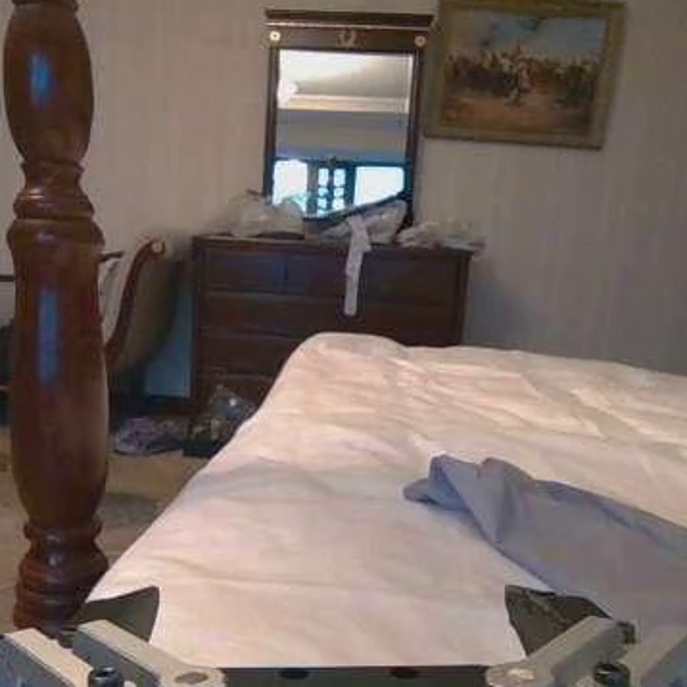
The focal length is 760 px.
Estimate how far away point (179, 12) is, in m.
3.461
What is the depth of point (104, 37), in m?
3.512
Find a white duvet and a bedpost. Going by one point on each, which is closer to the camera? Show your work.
White duvet: pixel (292, 557), depth ≈ 46.7 cm
Bedpost: pixel (56, 390), depth ≈ 72.8 cm
Compare the depths: 46.7 < 72.8
Closer to the camera: white duvet
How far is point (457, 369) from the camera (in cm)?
146.1
